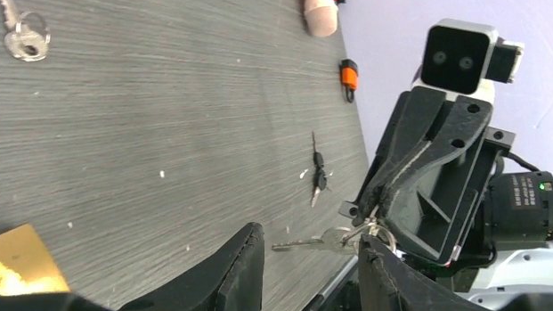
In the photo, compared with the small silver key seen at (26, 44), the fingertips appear lower.
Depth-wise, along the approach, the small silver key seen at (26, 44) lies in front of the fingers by 12.2 centimetres.
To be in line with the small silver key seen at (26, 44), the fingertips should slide 16.4 centimetres left.
